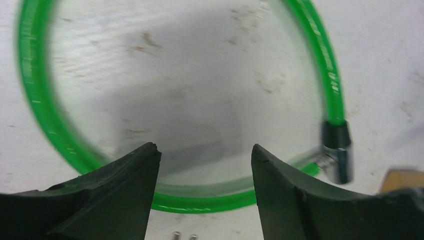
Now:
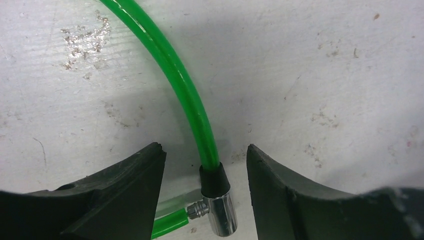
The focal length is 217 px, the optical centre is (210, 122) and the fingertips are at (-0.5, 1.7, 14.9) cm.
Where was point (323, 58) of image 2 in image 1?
out of view
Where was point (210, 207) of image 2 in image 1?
[335, 159]
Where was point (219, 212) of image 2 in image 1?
[341, 163]
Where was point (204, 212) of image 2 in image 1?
[330, 163]
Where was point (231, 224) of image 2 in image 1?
[350, 173]
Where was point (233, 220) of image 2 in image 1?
[352, 170]
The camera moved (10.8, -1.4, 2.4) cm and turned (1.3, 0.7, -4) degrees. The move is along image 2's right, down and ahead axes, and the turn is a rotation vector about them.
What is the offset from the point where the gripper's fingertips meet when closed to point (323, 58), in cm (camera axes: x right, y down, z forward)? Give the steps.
In image 1: out of view, so can't triangulate
Estimated depth ≈ 16.1 cm
Right of the camera = (x - centre x) * depth / focal length = (323 - 210) * 16.1 / 217 = 8.4 cm
Down from the camera = (y - centre y) * depth / focal length = (58 - 122) * 16.1 / 217 = -4.7 cm
From the fingertips = (right, down, depth) - fingertips = (8.4, -4.7, 16.1) - (-0.5, 1.7, 14.9) = (8.9, -6.4, 1.2) cm
Is that point where the fingertips would close? no
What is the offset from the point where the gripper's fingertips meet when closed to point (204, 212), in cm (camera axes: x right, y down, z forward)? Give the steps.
In image 1: (330, 163)
Lens distortion: small
Without the rotation = (330, 163) rotated by (-1.3, -0.7, 4) degrees = (324, 176)
Shift in x = 324 - 204 = 120 px
Pixels from centre = 324 - 210 = 114 px
Depth = (focal length * move right - pixels from centre * move ahead) / shift = (217 * 10.8 - 114 * 2.4) / 120 = (2343.6 - 273.6) / 120 = 2070 / 120 = 17.2 cm
Right of the camera = (x - centre x) * depth / focal length = (204 - 210) * 17.2 / 217 = -0.5 cm
Down from the camera = (y - centre y) * depth / focal length = (212 - 122) * 17.2 / 217 = 7.1 cm
From the fingertips = (right, down, depth) - fingertips = (-0.5, 7.1, 17.2) - (-0.5, 1.7, 14.9) = (0.0, 5.4, 2.3) cm
Is that point where the fingertips would close? no
